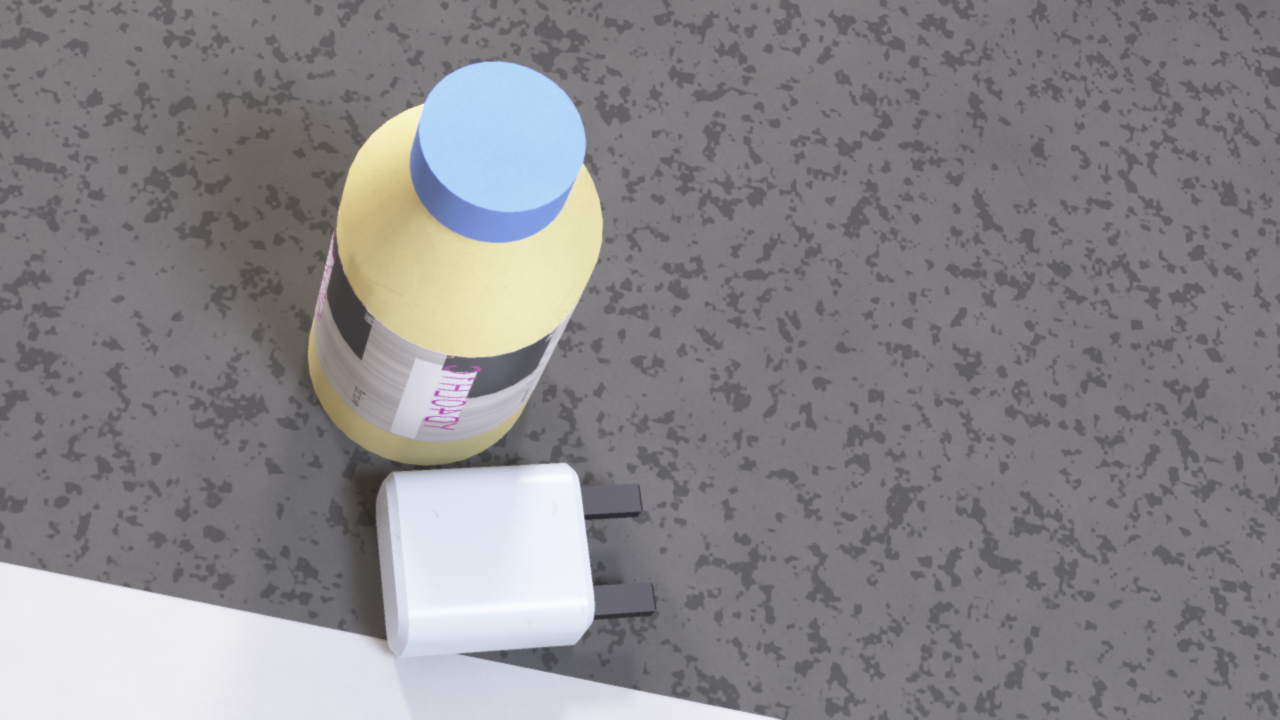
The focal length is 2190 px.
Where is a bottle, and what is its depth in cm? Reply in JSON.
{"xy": [454, 265], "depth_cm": 40.0}
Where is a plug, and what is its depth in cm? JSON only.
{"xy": [496, 558], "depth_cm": 44.8}
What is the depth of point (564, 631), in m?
0.45
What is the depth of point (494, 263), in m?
0.40
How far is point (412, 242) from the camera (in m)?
0.40
